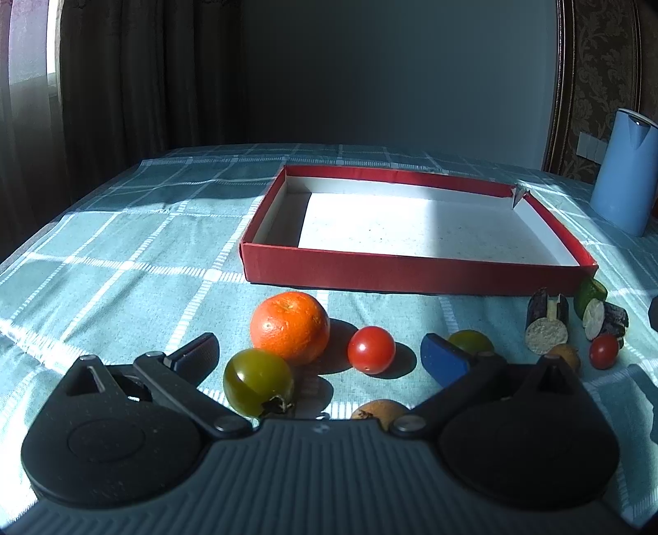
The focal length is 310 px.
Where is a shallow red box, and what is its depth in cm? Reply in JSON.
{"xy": [366, 229], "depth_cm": 29.7}
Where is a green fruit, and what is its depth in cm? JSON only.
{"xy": [473, 342], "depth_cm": 14.3}
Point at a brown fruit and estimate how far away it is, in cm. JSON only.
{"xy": [382, 409], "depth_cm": 11.6}
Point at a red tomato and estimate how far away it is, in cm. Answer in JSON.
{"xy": [371, 348], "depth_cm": 15.4}
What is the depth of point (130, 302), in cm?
19.9
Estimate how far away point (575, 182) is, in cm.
58.6
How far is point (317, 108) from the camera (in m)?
1.13
